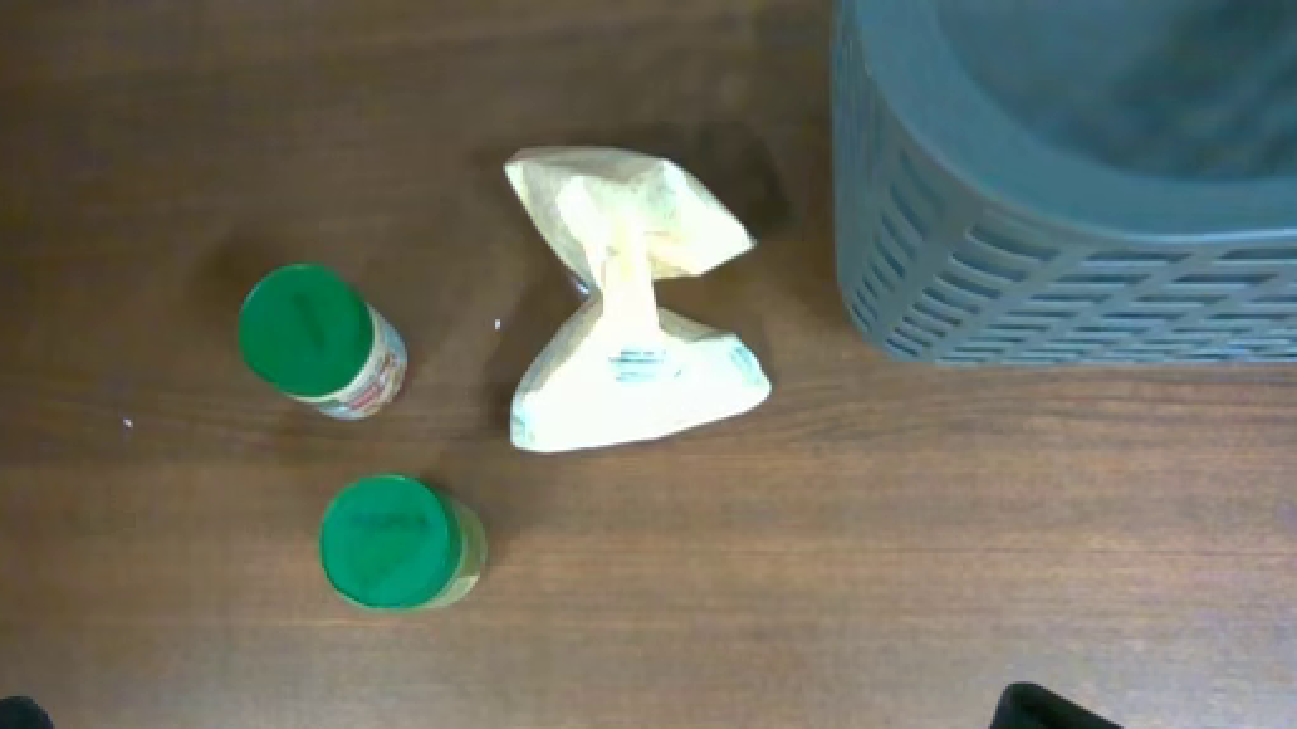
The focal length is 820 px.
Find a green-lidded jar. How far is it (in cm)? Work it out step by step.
Pixel: (400, 536)
Edge pixels: (403, 476), (403, 609)
Size in the image = 609 - 476 = 133 px
Physical size: about 6.3 cm
Depth = focal length * physical size / size in the image = 820 * 6.3 / 133 = 38.8 cm
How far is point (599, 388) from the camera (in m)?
0.427
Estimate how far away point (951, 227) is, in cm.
21.4
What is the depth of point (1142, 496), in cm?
42.4
